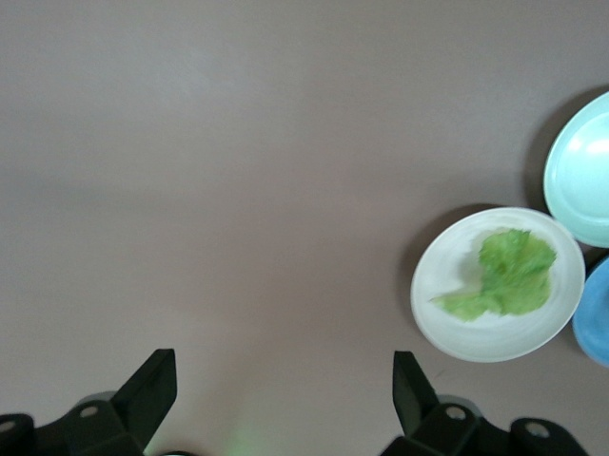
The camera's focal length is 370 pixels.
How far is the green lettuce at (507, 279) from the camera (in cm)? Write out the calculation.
Physical size ≈ 13.8 cm
Edges: (473, 319), (541, 241)
Size in the image = sqrt((541 - 473)^2 + (319 - 241)^2) = 103 px
Depth = focal length * physical size / size in the image = 370 * 13.8 / 103 = 49.6 cm
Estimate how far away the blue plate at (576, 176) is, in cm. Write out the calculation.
Physical size ≈ 15.5 cm
Edges: (576, 114), (576, 237)
Size in the image = 237 - 114 = 123 px
Depth = focal length * physical size / size in the image = 370 * 15.5 / 123 = 46.6 cm
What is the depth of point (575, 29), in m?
0.42
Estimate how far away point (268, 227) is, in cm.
50.9
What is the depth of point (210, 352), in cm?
57.1
